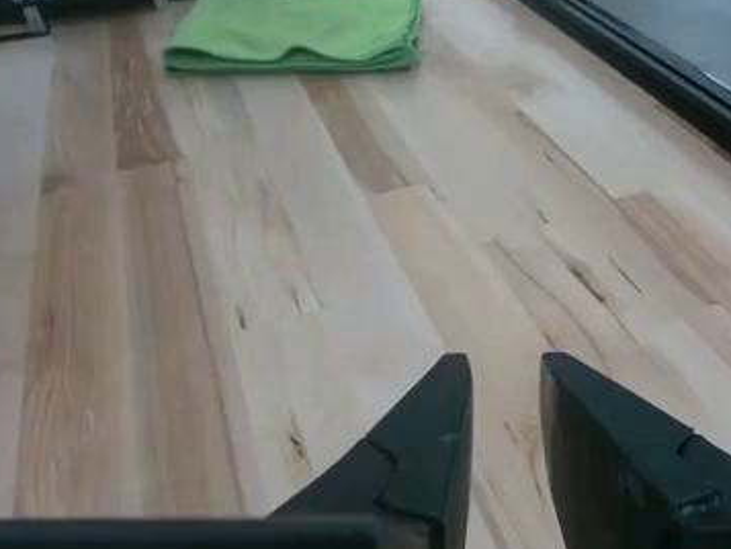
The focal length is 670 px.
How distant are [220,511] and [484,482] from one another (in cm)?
9.7

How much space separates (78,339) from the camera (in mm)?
320

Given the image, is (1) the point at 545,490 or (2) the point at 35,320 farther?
(2) the point at 35,320

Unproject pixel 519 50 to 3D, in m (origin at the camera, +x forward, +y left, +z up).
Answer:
(0.520, -0.124, 0.180)

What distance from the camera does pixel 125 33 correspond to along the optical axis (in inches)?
23.20

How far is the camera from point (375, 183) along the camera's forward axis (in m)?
0.395

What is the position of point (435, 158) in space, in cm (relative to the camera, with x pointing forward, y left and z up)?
(41.1, -4.4, 7.2)

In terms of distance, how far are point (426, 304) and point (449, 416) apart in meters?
0.238

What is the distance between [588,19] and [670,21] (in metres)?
2.504

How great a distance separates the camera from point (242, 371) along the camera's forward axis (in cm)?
29.7

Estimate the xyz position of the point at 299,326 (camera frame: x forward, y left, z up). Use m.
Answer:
(0.314, 0.029, -0.024)

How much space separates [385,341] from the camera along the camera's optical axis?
30.2 cm

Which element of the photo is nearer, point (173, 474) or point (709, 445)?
point (709, 445)

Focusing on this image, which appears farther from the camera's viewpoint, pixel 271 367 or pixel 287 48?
pixel 287 48

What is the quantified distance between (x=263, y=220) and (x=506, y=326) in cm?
15.2

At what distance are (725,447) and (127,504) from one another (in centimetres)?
22.6

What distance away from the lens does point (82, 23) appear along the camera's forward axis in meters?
0.615

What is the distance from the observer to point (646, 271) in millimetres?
320

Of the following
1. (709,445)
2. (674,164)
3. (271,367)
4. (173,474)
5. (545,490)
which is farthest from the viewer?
(674,164)

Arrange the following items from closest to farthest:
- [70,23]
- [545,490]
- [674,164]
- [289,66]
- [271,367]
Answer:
[545,490]
[271,367]
[674,164]
[289,66]
[70,23]

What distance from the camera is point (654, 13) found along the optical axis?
2.697m

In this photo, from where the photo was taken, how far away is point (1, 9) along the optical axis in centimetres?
60.5

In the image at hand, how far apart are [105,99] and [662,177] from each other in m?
0.388
